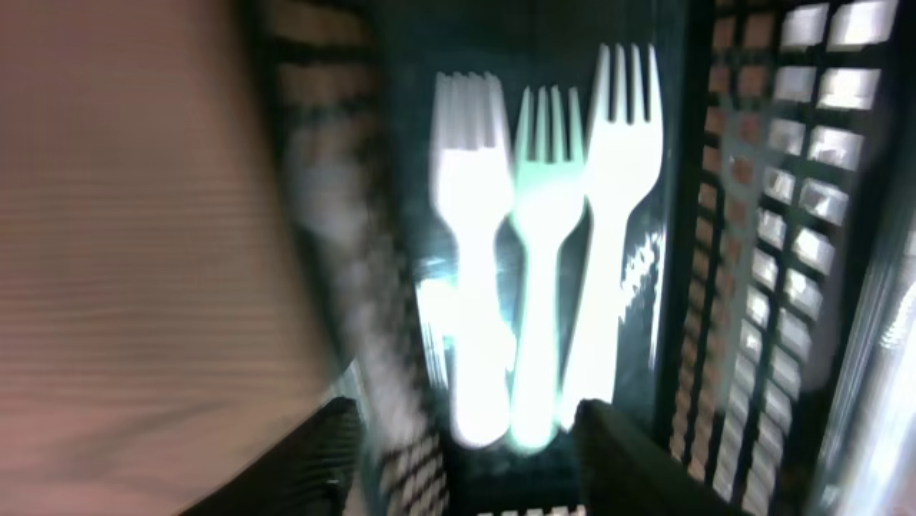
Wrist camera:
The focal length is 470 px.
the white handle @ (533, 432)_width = 0.017 meters
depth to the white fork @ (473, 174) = 0.168 meters
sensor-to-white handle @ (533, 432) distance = 0.221 meters
